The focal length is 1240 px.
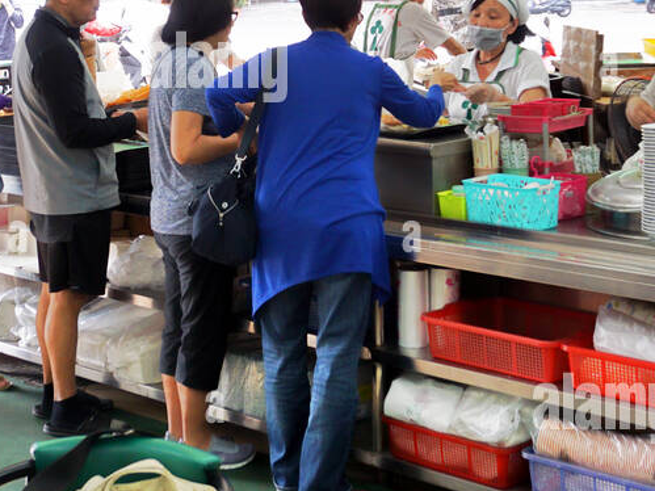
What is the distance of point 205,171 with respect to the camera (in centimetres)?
384

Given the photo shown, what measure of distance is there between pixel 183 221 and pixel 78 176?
0.54 metres

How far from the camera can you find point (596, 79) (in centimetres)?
648

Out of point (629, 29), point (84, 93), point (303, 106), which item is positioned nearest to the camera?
point (303, 106)

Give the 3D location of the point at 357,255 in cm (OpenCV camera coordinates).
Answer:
(8, 3, 355)

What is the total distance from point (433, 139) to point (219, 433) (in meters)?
1.37

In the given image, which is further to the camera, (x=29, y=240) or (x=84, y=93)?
(x=29, y=240)

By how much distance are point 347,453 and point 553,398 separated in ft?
2.11

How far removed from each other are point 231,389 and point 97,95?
1.13 m

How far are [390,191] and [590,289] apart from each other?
873 millimetres

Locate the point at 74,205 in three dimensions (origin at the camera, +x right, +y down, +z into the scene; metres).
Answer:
(-0.88, -0.14, 4.24)

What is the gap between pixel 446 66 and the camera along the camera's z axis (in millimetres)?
5680

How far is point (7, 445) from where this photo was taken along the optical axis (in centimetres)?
437

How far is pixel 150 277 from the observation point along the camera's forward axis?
187 inches

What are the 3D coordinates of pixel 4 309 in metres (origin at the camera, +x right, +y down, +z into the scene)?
(-1.37, 0.27, 5.21)

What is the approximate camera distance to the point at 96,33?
13.5 metres

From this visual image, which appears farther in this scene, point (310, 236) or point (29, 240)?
point (29, 240)

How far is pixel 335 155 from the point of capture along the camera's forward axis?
11.6 feet

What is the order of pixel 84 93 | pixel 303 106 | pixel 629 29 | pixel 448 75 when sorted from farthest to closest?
pixel 629 29 > pixel 448 75 > pixel 84 93 > pixel 303 106

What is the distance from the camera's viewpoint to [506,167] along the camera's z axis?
395cm

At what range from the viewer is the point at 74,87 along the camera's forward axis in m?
4.06

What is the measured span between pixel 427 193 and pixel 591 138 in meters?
1.88

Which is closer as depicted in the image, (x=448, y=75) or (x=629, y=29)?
(x=448, y=75)
